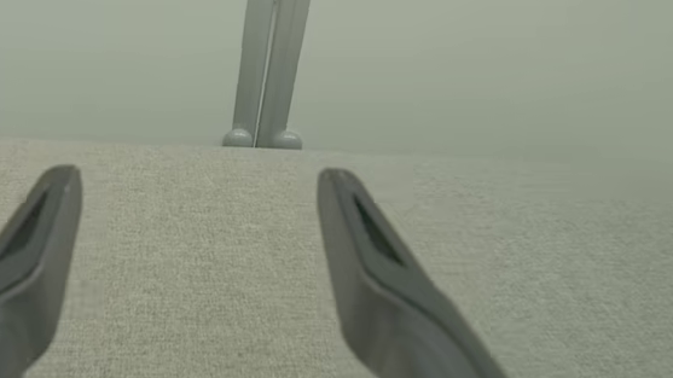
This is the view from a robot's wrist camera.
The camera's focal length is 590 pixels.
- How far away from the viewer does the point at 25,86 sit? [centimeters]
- 66.5 cm
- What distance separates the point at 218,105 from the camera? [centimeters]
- 75.2 cm
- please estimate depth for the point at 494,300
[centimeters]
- 34.5 cm
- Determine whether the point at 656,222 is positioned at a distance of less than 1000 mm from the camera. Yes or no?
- yes
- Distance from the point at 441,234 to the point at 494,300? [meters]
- 0.060 m
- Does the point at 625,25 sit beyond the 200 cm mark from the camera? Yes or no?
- no
